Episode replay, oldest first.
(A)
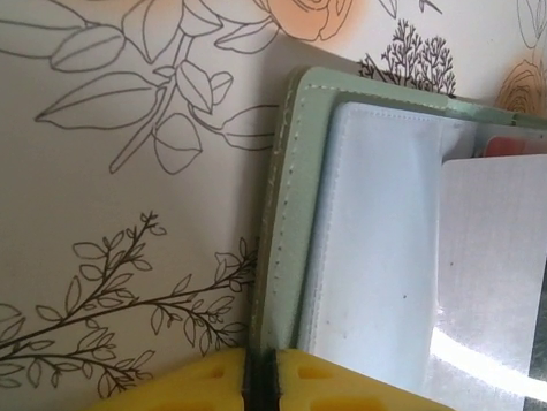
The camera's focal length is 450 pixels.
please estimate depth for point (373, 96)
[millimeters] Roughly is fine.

approx. 96 mm

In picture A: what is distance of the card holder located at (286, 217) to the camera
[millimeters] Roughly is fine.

approx. 88 mm

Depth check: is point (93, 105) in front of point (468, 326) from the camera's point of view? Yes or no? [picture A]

yes

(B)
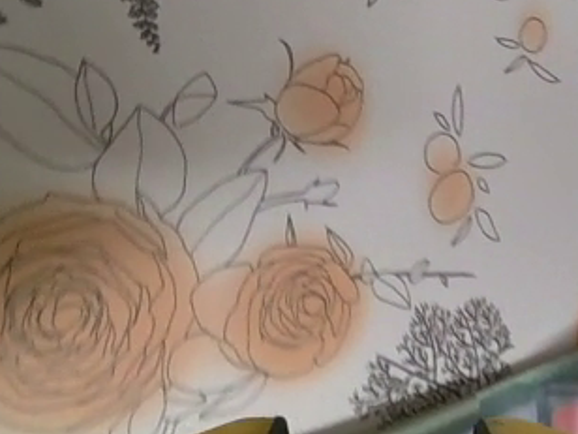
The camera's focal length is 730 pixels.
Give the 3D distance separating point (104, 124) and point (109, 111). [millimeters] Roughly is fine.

approx. 2 mm

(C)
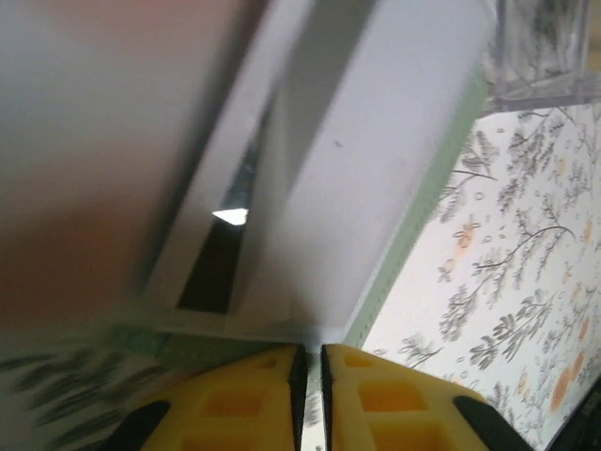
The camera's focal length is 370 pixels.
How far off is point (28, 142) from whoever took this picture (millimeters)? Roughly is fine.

approx. 53 mm

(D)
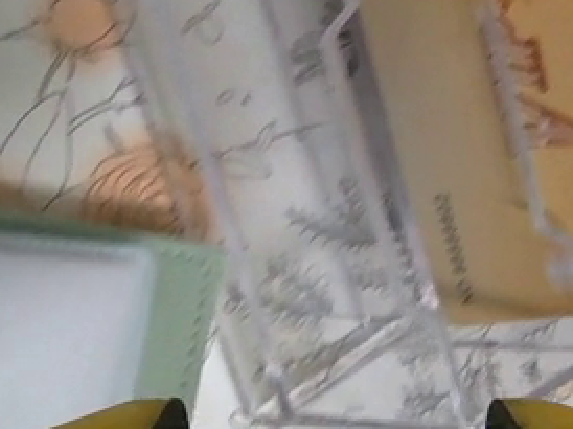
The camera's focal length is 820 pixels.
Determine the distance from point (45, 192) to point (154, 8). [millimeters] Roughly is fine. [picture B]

approx. 34 mm

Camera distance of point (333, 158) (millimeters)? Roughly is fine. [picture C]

approx. 91 mm

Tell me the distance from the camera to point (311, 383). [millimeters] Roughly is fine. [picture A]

approx. 73 mm

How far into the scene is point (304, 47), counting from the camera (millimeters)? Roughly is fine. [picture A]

approx. 86 mm

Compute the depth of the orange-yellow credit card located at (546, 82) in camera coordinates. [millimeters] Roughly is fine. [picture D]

approx. 147 mm

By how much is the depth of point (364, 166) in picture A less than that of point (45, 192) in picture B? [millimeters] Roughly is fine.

21 mm

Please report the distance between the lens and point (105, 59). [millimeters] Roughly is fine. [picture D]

approx. 150 mm

